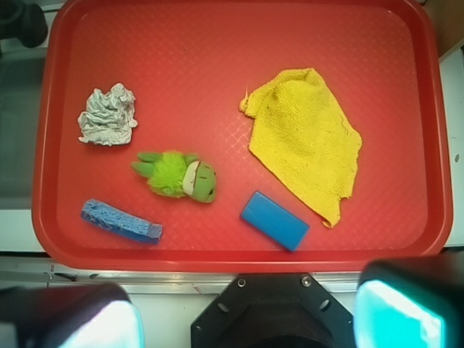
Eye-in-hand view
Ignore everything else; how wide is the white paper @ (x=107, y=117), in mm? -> about 51 mm
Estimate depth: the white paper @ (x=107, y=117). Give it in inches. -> about 10.9 in
